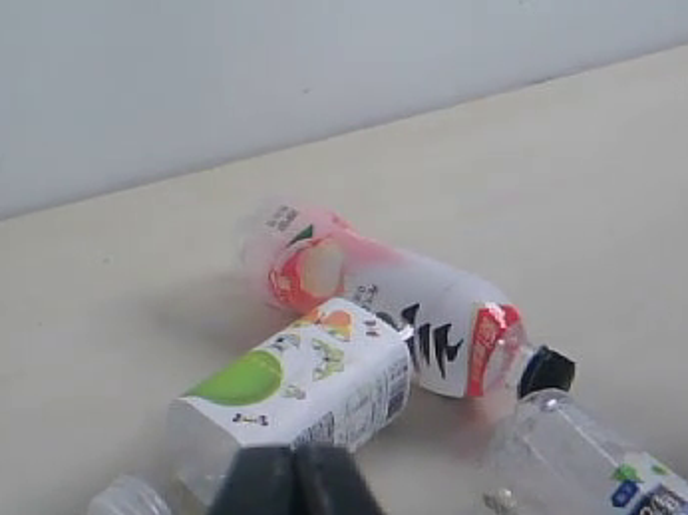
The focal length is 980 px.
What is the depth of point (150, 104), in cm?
68.2
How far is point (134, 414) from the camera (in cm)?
51.9
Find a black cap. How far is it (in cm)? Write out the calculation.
Pixel: (549, 370)
Edges: (525, 368), (570, 388)
Apparent size = √((570 - 525)² + (388 - 368)²) = 49 px
True size ≈ 2.7 cm
Distance from the camera = focal length × true size / apparent size = 980 × 2.7 / 49 = 54.0 cm
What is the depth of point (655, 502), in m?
0.40
